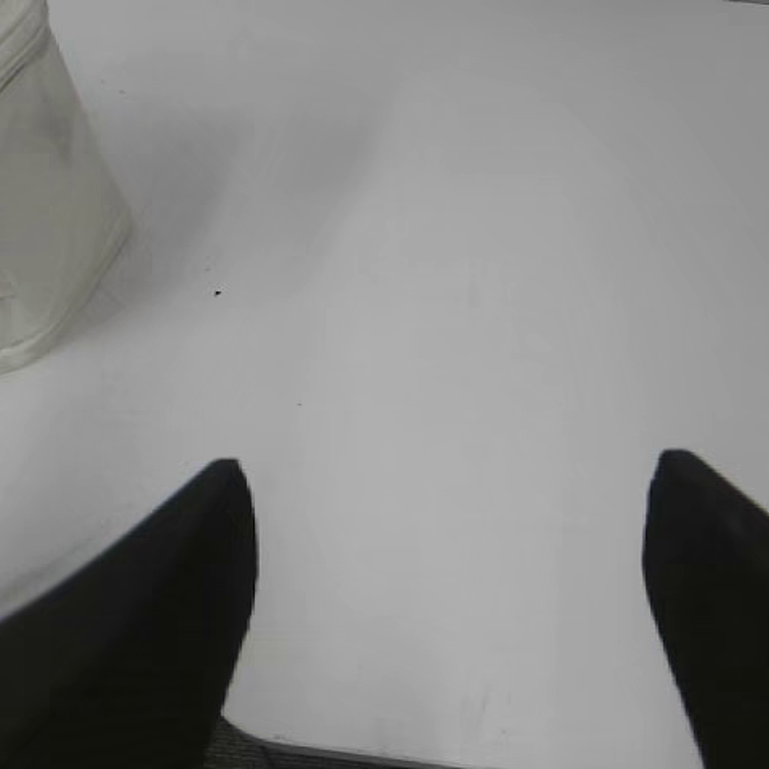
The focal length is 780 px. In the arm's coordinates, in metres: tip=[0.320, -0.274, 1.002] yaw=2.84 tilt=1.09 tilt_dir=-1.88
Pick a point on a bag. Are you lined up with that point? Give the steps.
Bag: at (10, 207)
Going straight down, the gripper lands: below the picture
Gap right in the picture ~ -0.187 m
Gap up in the picture ~ 0.211 m
Picture right, in the arm's axes = (cos(yaw), sin(yaw)) = (cos(2.84), sin(2.84)) = (-0.955, 0.297)
Picture up, in the arm's axes = (-sin(yaw), cos(yaw)) = (-0.297, -0.955)
Move = gap right * picture right + gap up * picture up = -0.187 * (-0.955, 0.297) + 0.211 * (-0.297, -0.955) = (0.116, -0.257) m
Goal = tip + move = (0.320, -0.274) + (0.116, -0.257) = (0.436, -0.531) m
Length of the move = sqrt(0.116**2 + (-0.257)**2) = 0.282 m
Lined up (within 0.02 m)? 0.282 >= 0.02, so no
